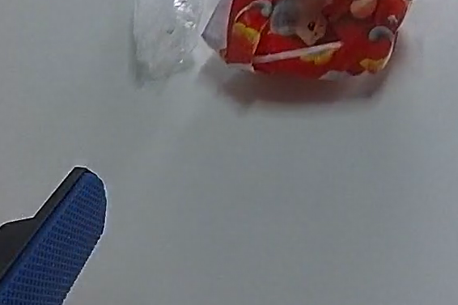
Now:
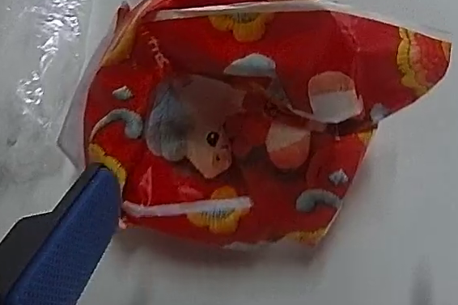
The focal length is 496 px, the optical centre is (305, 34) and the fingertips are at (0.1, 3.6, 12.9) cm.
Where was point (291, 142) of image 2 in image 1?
[365, 3]
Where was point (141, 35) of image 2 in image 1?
out of view
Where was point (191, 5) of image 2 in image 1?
out of view
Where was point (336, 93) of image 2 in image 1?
out of view
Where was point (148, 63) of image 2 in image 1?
out of view
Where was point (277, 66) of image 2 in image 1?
out of view
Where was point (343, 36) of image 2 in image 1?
out of view
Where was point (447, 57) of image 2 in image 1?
out of view
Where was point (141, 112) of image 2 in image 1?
[272, 1]
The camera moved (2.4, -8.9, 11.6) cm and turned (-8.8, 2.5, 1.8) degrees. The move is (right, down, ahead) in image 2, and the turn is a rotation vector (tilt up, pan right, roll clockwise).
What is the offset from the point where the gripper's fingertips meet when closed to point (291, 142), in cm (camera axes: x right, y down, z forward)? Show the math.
Match in image 1: (365, 3)
Lens distortion: small
With the camera's turn undone = (365, 3) rotated by (8.8, -2.5, -1.8) degrees = (342, -76)
Disparity in y = -76 - 142 = -218 px
Pixels from centre = -76 - 34 = -110 px
Depth = (focal length · move down - pixels from centre · move ahead) / disparity = (496 · (-8.9) - (-110) · 11.6) / (-218) = (-4414.4 - (-1276)) / (-218) = -3138.4 / (-218) = 14.4 cm
Right of the camera = (x - centre x) · depth / focal length = (291 - 305) · 14.4 / 496 = -0.4 cm
Down from the camera = (y - centre y) · depth / focal length = (142 - 34) · 14.4 / 496 = 3.1 cm
Offset = (right, down, depth) - fingertips = (-0.4, 3.1, 14.4) - (0.1, 3.6, 12.9) = (-0.5, -0.5, 1.5) cm
Between the fingers? no
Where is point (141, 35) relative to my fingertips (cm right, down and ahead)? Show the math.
Match in image 1: out of view, so can't triangulate
Depth by eye ≈ 16.1 cm
Right of the camera ≈ -5.5 cm
Down from the camera ≈ 0.0 cm
Offset = (right, down, depth) - fingertips = (-5.5, 0.0, 16.1) - (0.1, 3.6, 12.9) = (-5.6, -3.6, 3.2) cm
Between the fingers? no
